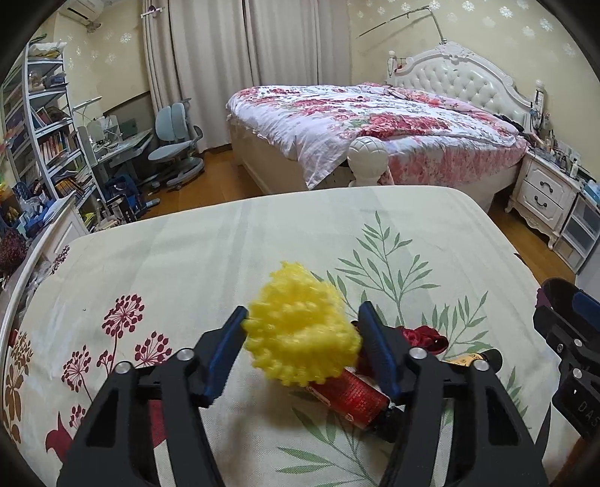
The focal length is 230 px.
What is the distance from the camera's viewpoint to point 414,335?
0.123 meters

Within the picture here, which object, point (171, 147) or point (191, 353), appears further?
point (171, 147)

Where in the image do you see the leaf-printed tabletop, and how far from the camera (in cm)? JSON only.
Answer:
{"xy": [188, 255], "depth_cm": 22.7}

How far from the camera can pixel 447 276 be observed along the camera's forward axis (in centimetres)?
17.9

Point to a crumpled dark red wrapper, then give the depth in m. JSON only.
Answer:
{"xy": [424, 338], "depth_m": 0.120}

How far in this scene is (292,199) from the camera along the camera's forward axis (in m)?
0.286

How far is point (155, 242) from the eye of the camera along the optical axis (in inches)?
9.88

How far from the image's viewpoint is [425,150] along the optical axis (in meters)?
0.552

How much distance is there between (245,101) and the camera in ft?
4.290

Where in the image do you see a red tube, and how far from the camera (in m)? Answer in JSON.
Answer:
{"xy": [352, 394], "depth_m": 0.103}

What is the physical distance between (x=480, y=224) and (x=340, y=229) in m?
0.194

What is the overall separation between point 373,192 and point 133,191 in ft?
6.249

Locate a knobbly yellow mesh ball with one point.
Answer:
(300, 330)

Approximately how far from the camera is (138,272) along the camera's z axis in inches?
8.38

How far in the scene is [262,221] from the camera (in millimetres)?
257

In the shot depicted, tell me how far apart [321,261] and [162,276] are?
161mm

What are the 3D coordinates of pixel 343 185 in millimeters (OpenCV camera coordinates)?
(104, -163, 549)

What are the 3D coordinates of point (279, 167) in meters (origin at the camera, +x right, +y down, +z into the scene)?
(-0.086, -0.341, 0.881)

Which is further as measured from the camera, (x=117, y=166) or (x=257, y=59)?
(x=257, y=59)

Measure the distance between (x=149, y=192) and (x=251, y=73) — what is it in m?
1.733

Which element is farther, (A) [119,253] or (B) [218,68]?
(B) [218,68]
